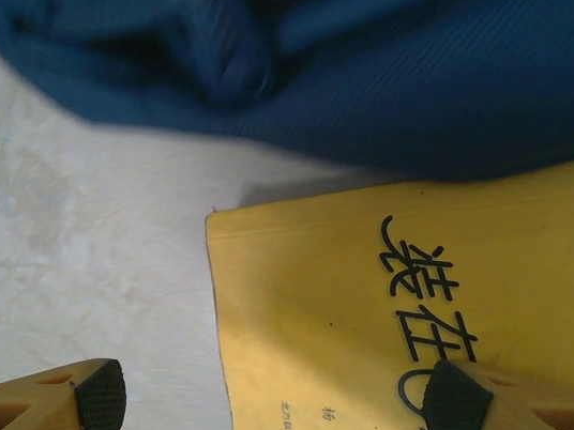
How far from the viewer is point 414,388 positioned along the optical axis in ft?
0.29

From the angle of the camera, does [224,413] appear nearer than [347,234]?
No

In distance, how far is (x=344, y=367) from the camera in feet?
0.31

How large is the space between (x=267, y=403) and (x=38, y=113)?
0.502 ft

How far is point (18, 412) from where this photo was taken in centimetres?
6.9

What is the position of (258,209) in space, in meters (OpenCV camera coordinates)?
(-0.007, -0.001, 0.104)

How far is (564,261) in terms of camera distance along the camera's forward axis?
0.08 metres

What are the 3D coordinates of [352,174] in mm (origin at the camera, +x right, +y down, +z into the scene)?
(17, -10, 110)

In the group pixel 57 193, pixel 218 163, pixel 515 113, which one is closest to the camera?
pixel 515 113

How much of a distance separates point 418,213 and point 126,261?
0.11 meters

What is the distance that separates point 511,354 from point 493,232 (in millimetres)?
24

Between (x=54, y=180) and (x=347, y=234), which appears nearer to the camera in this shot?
(x=347, y=234)

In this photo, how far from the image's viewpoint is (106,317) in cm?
16.3

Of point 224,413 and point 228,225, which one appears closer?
point 228,225

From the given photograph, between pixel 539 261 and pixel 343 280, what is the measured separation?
3.8 cm

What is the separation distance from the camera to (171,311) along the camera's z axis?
0.479ft

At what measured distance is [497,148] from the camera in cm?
8.2

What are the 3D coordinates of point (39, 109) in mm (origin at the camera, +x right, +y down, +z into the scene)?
(-105, -45, 176)

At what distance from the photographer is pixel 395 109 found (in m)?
0.09

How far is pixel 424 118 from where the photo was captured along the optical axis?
85mm

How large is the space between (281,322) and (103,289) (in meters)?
0.09

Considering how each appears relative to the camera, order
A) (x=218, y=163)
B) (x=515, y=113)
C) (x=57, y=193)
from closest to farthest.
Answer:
(x=515, y=113)
(x=218, y=163)
(x=57, y=193)

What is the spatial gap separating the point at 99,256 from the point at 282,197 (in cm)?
8.6
